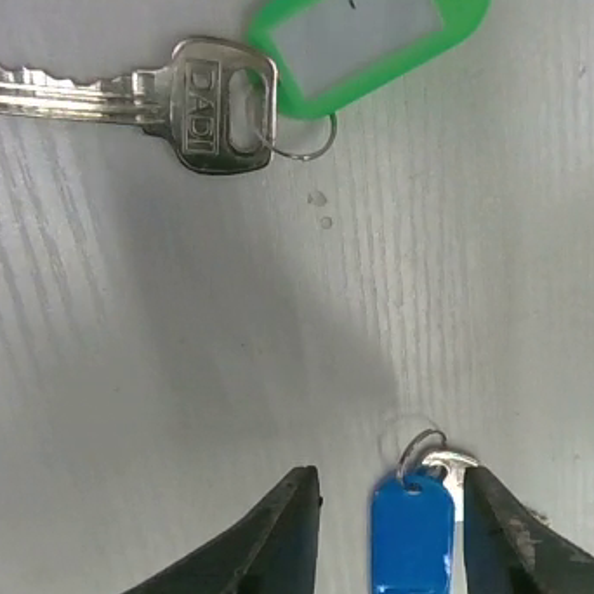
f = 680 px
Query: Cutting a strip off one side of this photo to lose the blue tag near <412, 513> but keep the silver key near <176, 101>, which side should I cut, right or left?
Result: right
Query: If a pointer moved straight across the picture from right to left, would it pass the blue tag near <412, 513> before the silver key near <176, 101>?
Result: yes
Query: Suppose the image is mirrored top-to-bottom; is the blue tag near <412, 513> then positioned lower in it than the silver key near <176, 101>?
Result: no
